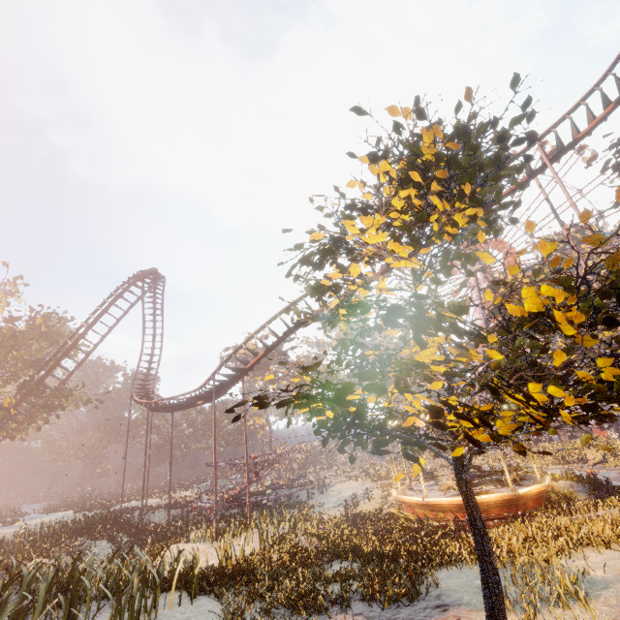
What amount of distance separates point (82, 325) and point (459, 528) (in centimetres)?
3026

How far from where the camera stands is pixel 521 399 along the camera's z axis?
2.61 meters

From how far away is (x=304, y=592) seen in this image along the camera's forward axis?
7039mm

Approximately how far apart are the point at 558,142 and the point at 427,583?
2060 cm

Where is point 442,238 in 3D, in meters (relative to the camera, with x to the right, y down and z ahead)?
(2.11, -1.13, 4.94)

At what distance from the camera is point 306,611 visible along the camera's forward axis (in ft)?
20.1

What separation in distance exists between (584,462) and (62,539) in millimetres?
39943

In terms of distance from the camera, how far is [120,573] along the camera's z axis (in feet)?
29.9

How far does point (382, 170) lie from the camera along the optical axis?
4.43 meters

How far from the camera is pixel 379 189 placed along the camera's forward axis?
14.8ft

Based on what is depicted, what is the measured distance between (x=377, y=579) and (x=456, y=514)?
352 inches

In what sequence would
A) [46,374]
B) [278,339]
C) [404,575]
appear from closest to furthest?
1. [404,575]
2. [278,339]
3. [46,374]

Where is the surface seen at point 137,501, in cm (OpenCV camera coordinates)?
(-2155, 2384, 3862)

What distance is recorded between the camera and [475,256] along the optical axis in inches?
198

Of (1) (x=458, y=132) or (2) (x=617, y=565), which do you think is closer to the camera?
(1) (x=458, y=132)

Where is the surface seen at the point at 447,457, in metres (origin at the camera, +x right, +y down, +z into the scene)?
(2.00, 2.16, 4.52)

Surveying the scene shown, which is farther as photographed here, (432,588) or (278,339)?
(278,339)

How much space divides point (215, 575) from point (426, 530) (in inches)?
393

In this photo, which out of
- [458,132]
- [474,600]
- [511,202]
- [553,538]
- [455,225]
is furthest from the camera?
[553,538]

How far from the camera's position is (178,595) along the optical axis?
739 cm

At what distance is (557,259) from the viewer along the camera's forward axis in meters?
3.26

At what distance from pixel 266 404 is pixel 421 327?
2.48m
